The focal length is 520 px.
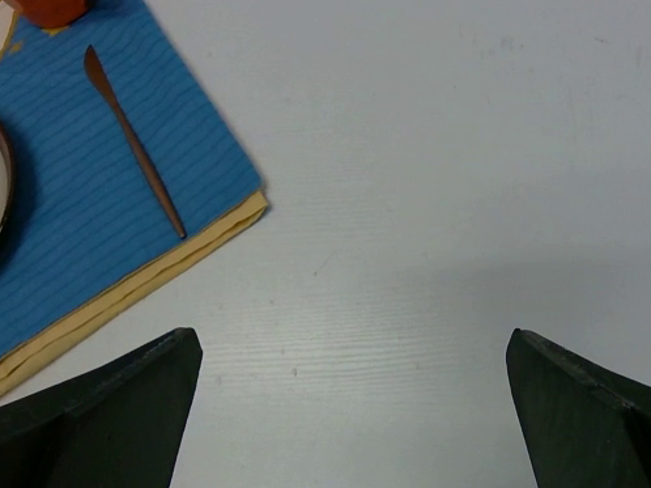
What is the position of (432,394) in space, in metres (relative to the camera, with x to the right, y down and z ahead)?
(0.066, 0.093, 0.313)

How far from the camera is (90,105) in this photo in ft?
1.431

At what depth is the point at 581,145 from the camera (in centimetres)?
34.4

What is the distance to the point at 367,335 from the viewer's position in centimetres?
33.2

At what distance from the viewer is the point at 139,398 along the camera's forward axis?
0.361 feet

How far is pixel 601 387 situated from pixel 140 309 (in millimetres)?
335

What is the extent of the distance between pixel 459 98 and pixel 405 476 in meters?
0.260

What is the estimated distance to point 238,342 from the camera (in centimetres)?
34.9

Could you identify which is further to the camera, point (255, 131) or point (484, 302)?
point (255, 131)

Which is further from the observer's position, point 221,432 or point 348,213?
point 348,213

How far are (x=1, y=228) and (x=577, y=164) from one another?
420 mm

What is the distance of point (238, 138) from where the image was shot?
400mm

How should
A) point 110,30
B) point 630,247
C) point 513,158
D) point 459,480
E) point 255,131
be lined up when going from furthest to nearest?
1. point 110,30
2. point 255,131
3. point 513,158
4. point 630,247
5. point 459,480

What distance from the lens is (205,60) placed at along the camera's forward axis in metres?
0.430

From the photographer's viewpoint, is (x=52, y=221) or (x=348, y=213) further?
(x=52, y=221)

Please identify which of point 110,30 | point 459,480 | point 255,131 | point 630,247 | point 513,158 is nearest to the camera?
point 459,480

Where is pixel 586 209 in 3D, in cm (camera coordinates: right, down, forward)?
(17.1, -2.2, 33.0)

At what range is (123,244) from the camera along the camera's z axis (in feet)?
1.259

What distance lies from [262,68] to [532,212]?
23.5 centimetres

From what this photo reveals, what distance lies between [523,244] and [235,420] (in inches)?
8.65

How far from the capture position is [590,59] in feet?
1.192

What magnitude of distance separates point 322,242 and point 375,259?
40 mm

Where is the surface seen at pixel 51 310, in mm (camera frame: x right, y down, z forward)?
(-197, 48, 377)
